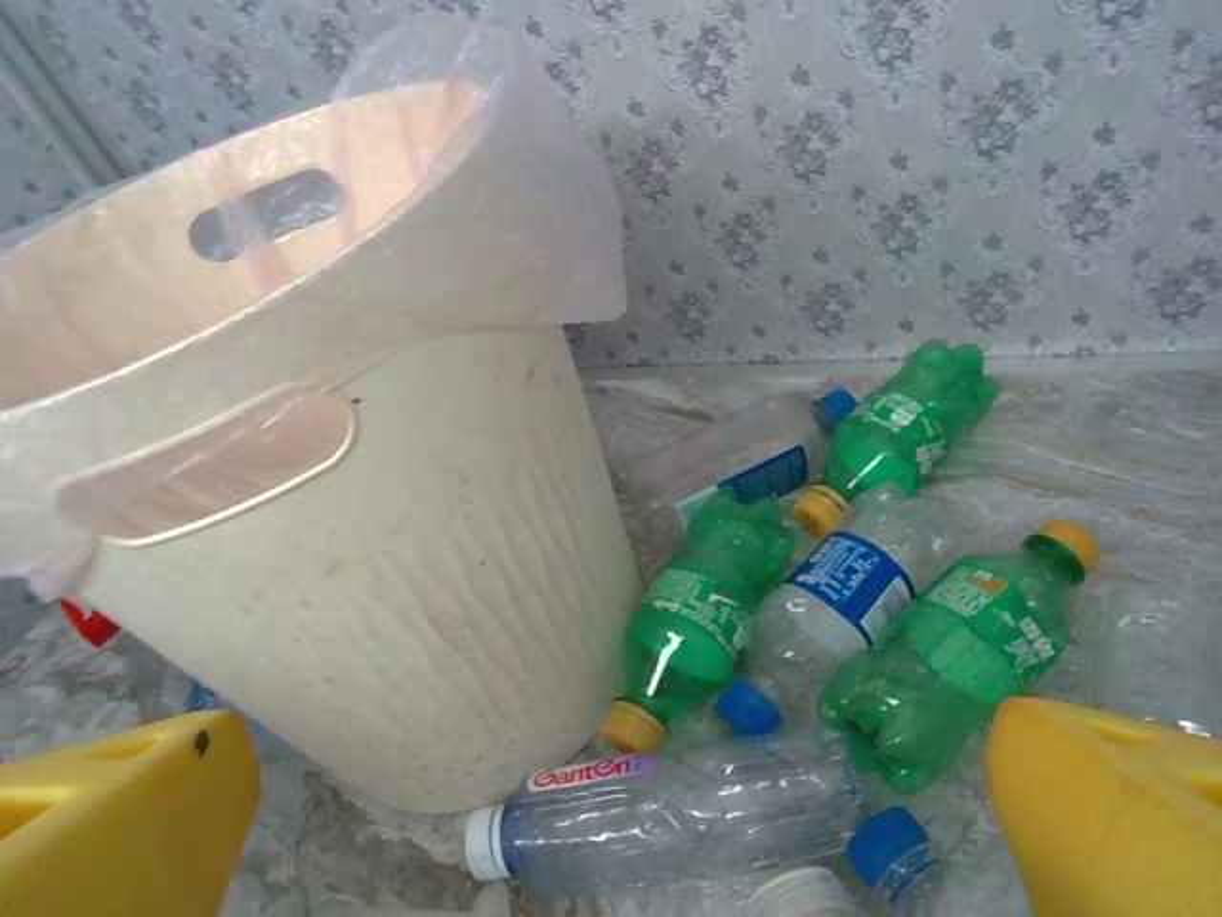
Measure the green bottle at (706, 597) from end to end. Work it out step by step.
Physical size ≈ 15.2 cm
Endpoints: (630, 750), (754, 502)
Apparent size = √((754 − 630)² + (750 − 502)²) = 277 px
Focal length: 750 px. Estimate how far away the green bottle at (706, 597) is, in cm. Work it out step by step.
Depth = focal length × physical size ÷ apparent size = 750 × 15.2 ÷ 277 = 41.2 cm
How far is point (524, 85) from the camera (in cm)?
27.9
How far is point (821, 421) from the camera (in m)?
0.492
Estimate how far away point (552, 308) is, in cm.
28.2
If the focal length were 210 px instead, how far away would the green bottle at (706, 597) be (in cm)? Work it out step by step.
Depth = focal length × physical size ÷ apparent size = 210 × 15.2 ÷ 277 = 11.5 cm
